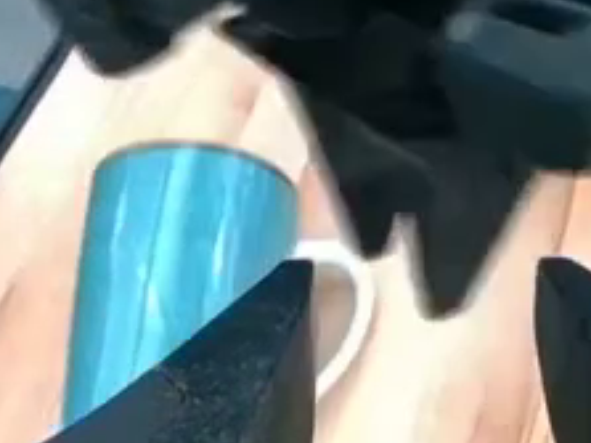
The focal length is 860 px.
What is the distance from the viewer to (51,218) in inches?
19.43

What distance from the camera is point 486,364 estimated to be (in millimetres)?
369

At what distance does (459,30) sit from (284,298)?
0.079 metres

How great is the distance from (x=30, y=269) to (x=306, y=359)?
1.347 feet

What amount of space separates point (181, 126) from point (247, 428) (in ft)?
1.458

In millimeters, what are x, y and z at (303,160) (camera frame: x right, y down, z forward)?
(5, -33, 460)

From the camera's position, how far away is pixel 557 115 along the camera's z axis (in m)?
0.132

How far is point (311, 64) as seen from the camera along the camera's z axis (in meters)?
0.218

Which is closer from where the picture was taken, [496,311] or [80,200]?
[496,311]

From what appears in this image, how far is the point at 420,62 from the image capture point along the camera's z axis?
19.1cm

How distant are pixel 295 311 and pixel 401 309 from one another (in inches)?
12.26

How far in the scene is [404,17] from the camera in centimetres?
19.0

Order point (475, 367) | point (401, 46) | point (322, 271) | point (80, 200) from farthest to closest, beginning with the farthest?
1. point (80, 200)
2. point (322, 271)
3. point (475, 367)
4. point (401, 46)

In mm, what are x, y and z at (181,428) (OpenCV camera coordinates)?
(-8, 15, 67)

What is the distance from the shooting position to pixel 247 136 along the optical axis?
0.481 meters

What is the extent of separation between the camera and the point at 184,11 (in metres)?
0.158

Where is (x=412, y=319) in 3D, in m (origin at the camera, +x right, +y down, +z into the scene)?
(0.053, 0.043, 0.391)

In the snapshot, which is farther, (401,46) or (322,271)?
(322,271)

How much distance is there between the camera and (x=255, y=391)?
73 millimetres

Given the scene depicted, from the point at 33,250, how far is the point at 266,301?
0.414 m

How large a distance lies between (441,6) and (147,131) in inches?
13.53

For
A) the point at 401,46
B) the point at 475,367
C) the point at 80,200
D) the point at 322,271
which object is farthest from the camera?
the point at 80,200
